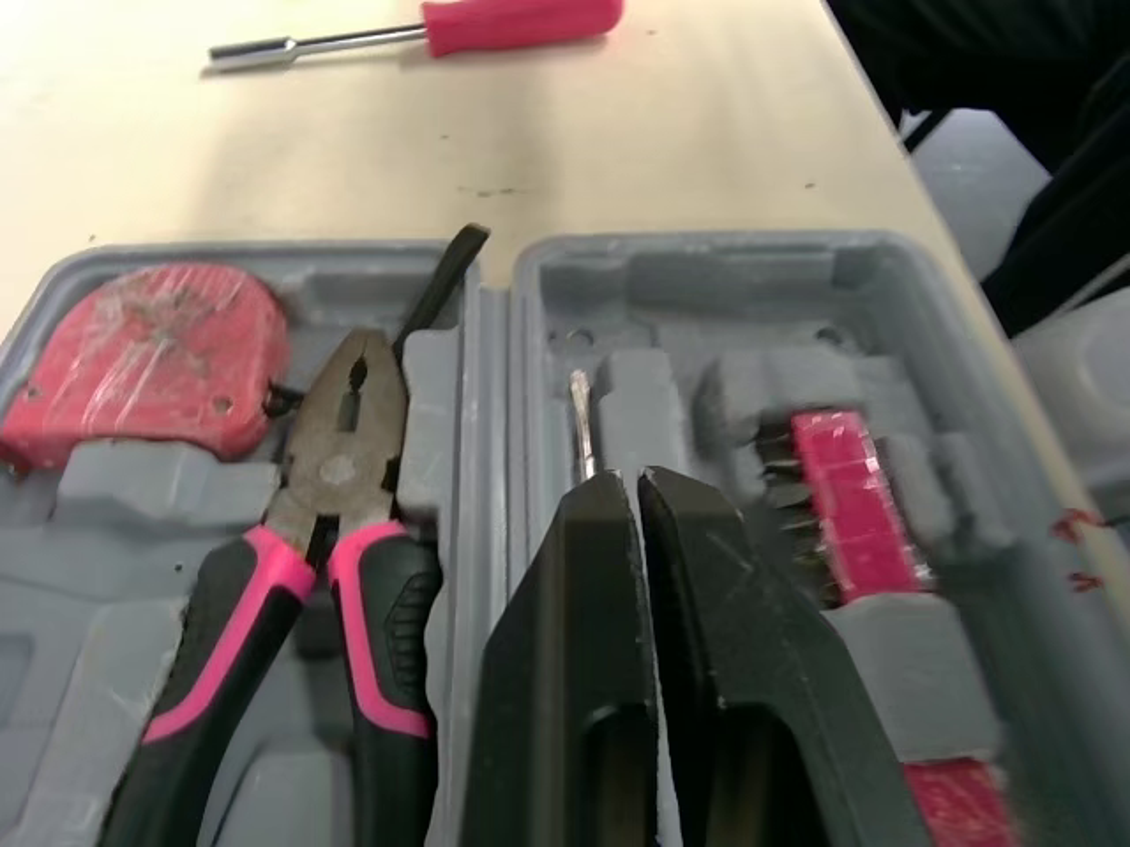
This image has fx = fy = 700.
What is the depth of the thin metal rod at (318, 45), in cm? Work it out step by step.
Real size ≈ 8.7 cm
Opposite edges: (210, 60), (427, 30)
Apparent size = sqrt((427 - 210)^2 + (60 - 30)^2) = 219 px
Distance from the camera = focal length * real size / apparent size = 700 * 8.7 / 219 = 27.8 cm
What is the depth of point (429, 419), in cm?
16.1
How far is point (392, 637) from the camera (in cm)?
13.0
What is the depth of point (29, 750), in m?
0.124
